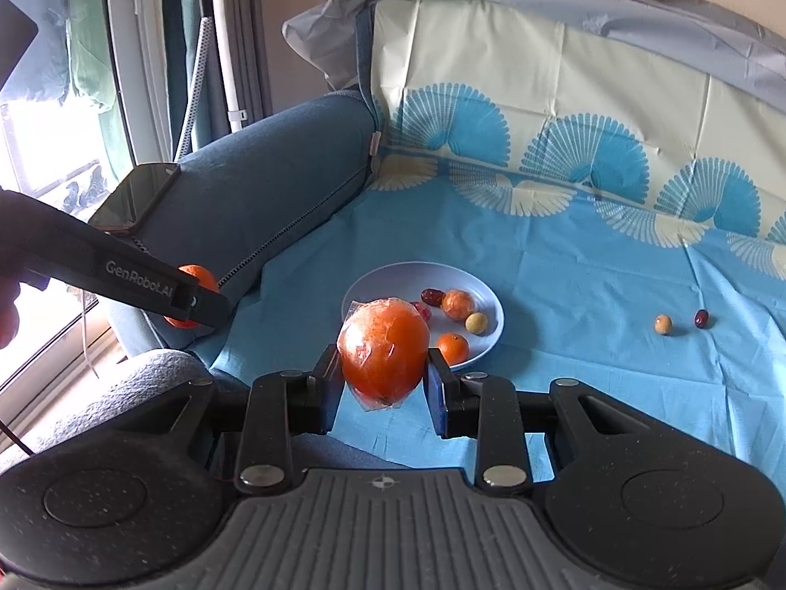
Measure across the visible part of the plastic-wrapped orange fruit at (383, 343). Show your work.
Real size: about 3.6 cm
Opposite edges: (376, 300), (395, 404)
Apparent size = sqrt((395 - 376)^2 + (404 - 300)^2) = 106 px
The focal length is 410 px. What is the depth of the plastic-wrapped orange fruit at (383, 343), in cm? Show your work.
Distance from the camera = focal length * real size / apparent size = 410 * 3.6 / 106 = 13.9 cm
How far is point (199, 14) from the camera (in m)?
0.786
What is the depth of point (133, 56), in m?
0.954
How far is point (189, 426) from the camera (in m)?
0.069
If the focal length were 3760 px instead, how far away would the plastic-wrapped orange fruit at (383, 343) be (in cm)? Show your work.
Distance from the camera = focal length * real size / apparent size = 3760 * 3.6 / 106 = 127.7 cm
